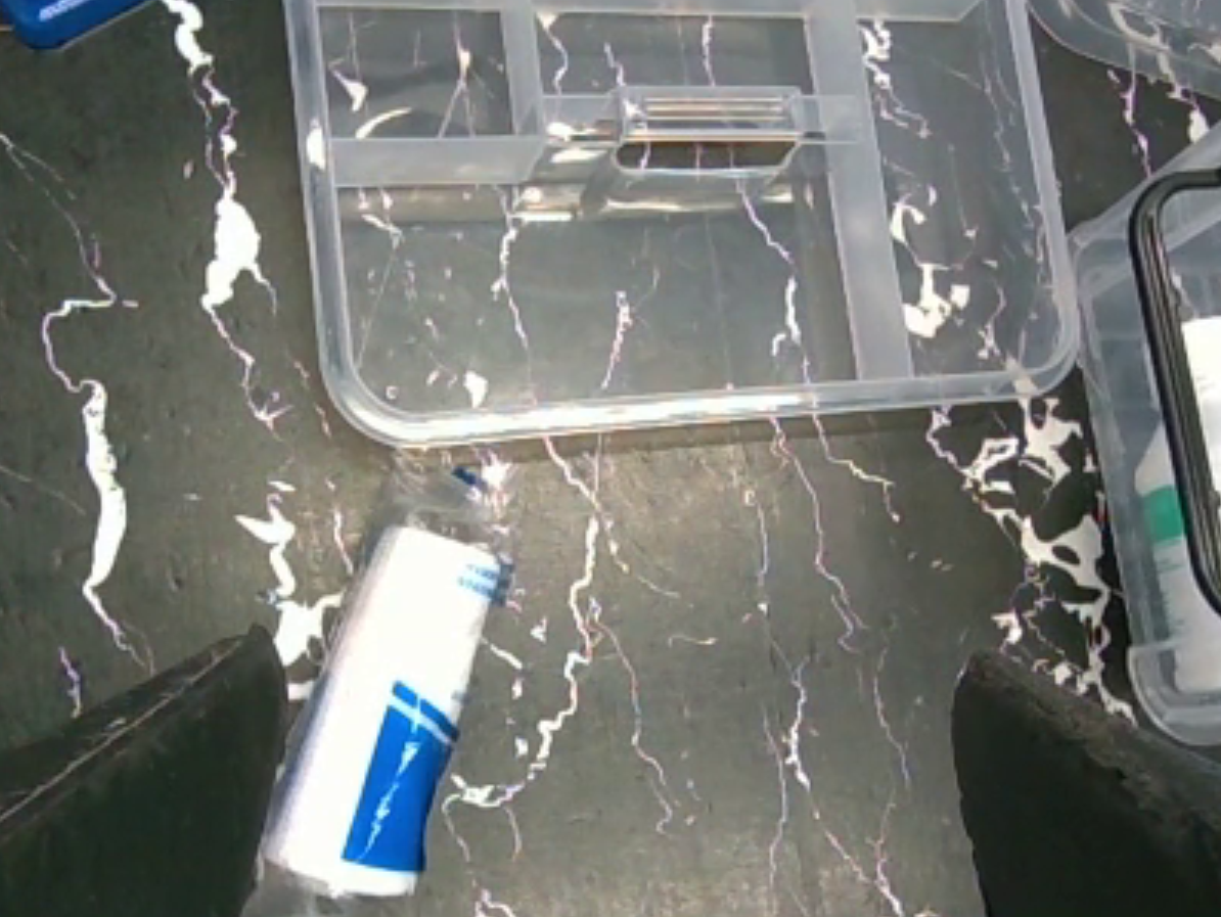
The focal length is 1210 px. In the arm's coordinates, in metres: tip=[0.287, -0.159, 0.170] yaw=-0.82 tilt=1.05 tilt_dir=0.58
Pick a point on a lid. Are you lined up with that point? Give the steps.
Lid: pixel (679, 139)
Where the gripper would land, going straight down: (451, 689)
Offset right in the image ~ 0.053 m
Offset up in the image ~ 0.139 m
Image right, in the arm's axes = (cos(yaw), sin(yaw)) = (cos(-0.82), sin(-0.82)) = (0.682, -0.731)
Image up, in the arm's axes = (-sin(yaw), cos(yaw)) = (0.731, 0.682)
Move = offset right * image right + offset up * image up = 0.053 * (0.682, -0.731) + 0.139 * (0.731, 0.682) = (0.138, 0.056) m
Goal = tip + move = (0.287, -0.159) + (0.138, 0.056) = (0.425, -0.103) m
Length of the move = sqrt(0.138**2 + 0.056**2) = 0.149 m
Lined up (within 0.02 m)? 0.149 >= 0.02, so no
